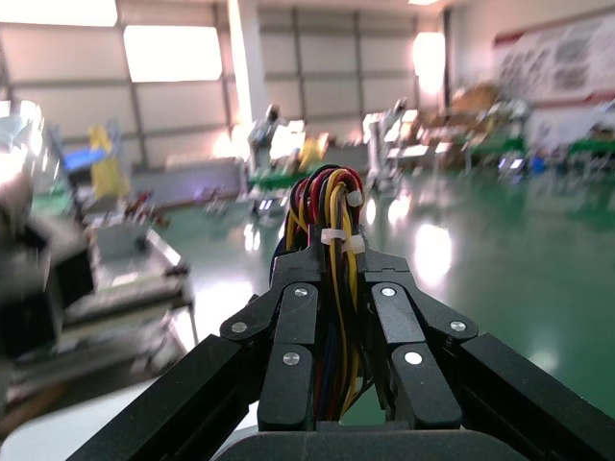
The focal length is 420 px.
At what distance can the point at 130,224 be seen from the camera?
5.775ft

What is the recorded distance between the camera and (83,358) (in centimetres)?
174.3

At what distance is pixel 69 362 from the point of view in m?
1.719

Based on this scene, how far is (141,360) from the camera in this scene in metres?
1.677

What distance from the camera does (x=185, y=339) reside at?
1.779 meters

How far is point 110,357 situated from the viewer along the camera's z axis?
1730 millimetres

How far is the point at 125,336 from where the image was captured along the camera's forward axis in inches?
74.43

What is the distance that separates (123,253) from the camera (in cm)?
176.5
